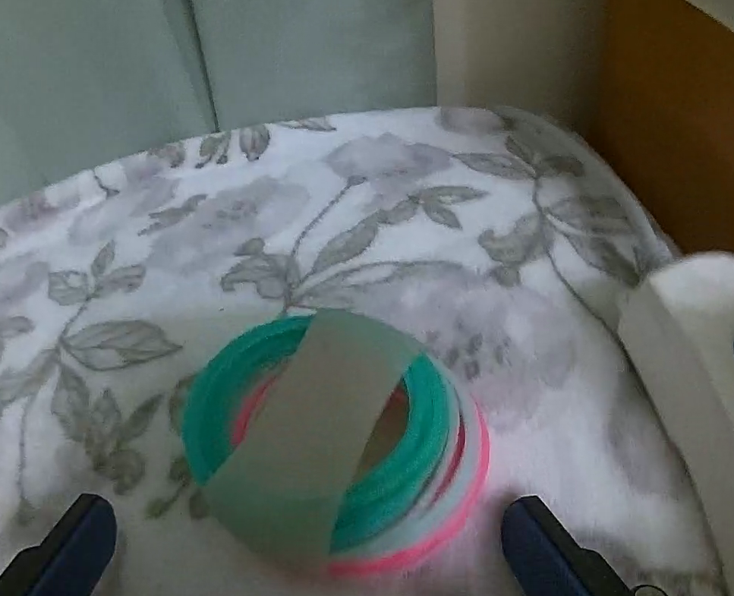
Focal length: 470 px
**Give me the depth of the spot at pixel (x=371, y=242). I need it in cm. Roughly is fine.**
18

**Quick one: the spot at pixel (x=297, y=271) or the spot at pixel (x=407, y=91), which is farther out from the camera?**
spot at pixel (x=407, y=91)

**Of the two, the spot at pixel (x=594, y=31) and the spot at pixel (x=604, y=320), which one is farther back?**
spot at pixel (x=594, y=31)

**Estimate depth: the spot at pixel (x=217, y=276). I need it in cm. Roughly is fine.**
18

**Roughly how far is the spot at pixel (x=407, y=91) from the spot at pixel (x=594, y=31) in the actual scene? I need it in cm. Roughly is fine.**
12

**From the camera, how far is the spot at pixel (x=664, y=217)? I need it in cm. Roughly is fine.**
18

